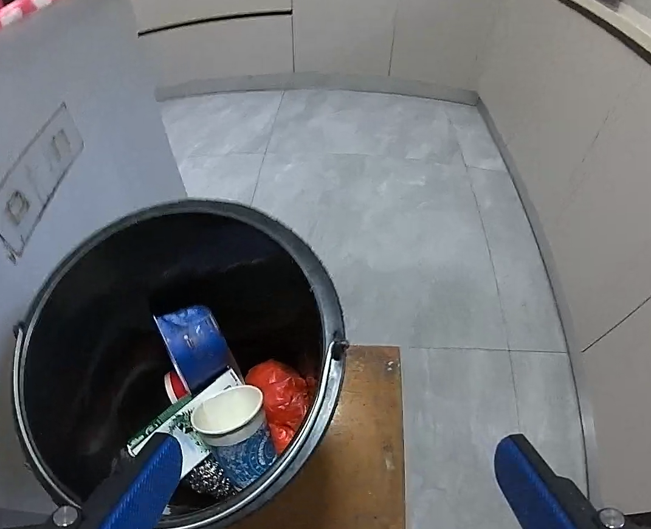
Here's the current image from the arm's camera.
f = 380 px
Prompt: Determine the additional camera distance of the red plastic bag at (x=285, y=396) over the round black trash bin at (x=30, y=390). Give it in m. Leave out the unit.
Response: 0.150

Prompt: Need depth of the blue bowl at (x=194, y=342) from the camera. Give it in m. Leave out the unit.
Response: 0.312

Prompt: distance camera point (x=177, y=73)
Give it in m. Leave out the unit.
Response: 1.591

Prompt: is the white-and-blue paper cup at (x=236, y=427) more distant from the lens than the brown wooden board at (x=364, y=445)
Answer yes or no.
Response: No.

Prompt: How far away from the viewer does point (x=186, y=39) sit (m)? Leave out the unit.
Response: 1.434

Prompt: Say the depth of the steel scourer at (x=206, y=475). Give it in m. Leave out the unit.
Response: 0.298

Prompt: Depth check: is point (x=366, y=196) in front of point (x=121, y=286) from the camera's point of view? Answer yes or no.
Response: No.

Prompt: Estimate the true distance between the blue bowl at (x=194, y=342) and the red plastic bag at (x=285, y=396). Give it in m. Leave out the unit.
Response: 0.104

